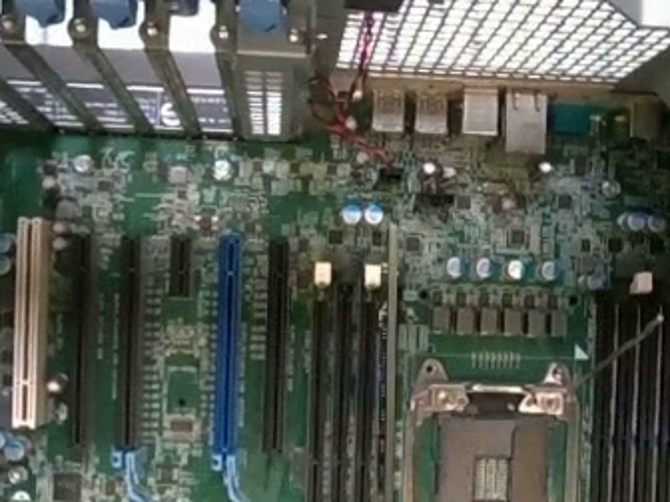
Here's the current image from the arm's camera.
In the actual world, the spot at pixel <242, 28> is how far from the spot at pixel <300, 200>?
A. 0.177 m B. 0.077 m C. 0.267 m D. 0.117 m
D
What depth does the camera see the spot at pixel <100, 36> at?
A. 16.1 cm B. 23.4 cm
B
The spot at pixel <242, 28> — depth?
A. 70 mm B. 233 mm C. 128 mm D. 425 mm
B
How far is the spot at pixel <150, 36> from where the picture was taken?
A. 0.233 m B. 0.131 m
A
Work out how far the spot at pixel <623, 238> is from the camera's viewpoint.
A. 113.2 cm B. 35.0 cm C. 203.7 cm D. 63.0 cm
B
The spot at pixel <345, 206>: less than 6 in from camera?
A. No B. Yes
A
